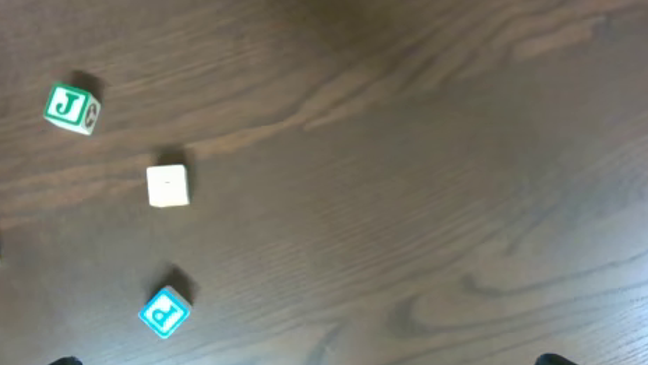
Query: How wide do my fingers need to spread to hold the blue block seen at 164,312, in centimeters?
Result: 3.4 cm
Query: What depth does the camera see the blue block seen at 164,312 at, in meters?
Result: 0.366 m
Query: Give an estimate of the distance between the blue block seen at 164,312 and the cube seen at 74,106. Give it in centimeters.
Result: 18.0 cm
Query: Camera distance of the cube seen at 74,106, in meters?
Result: 0.362 m
